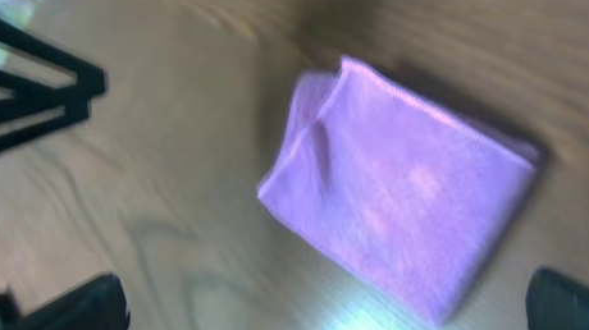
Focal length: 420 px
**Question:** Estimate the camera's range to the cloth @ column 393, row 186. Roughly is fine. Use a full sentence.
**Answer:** Along the camera's viewing axis, the cloth @ column 393, row 186 is 25cm out.

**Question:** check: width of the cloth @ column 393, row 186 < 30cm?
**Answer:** Yep

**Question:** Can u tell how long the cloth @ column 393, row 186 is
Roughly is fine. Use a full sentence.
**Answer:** The object referred to as the cloth @ column 393, row 186 is roughly 16cm long.

